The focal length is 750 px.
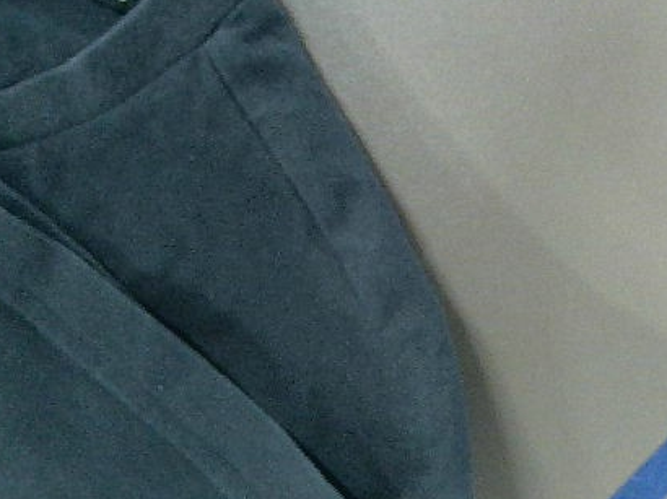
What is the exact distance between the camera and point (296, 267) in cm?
18.3

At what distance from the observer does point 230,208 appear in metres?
0.18

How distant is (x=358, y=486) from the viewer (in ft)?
0.59

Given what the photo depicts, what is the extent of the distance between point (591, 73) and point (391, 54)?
0.05 meters

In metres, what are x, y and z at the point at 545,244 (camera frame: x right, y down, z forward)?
(0.052, -0.001, 0.182)

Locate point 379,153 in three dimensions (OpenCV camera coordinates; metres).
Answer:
(0.012, -0.024, 0.186)

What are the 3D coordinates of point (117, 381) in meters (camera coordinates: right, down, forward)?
(-0.052, 0.032, 0.186)

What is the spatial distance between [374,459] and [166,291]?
6.5cm

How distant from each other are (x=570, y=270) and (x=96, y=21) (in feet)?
0.43

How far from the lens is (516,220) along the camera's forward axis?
182 millimetres

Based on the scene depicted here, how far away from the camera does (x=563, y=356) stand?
0.605 feet

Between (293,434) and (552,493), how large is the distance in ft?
0.22

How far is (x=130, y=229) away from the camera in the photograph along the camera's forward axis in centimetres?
18.9

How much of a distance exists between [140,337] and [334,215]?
5.5 cm

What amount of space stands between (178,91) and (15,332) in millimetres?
72

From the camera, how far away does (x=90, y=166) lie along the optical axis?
18.9 centimetres

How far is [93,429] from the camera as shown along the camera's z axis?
0.622 ft

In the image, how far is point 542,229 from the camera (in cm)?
18.1
